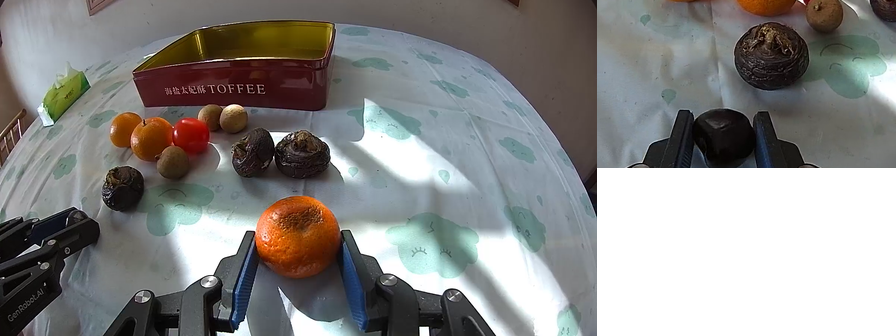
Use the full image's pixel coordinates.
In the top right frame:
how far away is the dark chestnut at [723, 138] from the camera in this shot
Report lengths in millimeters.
Around 104 millimeters.
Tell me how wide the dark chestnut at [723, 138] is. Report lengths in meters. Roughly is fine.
That'd be about 0.02 meters.
